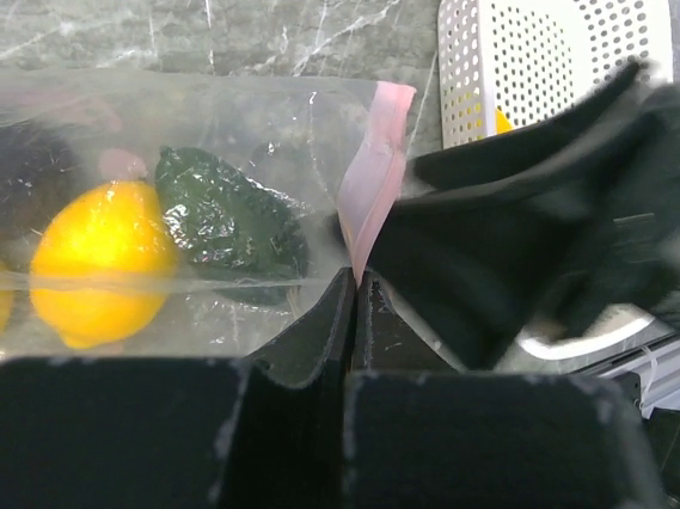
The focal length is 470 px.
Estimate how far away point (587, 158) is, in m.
0.13
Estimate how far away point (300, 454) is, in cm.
5.5
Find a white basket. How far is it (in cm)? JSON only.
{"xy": [540, 19], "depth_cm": 46.6}
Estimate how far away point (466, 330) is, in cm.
15.8
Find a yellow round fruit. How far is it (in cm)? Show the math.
Pixel: (110, 240)
Endpoints: (77, 199), (125, 338)
Span in pixels = sqrt((125 - 77)^2 + (338 - 199)^2) = 147 px
Physical span: about 7.9 cm
Distance = focal length * physical span / span in pixels = 470 * 7.9 / 147 = 25.3 cm
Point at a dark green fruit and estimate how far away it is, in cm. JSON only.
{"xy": [258, 225], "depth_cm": 31.4}
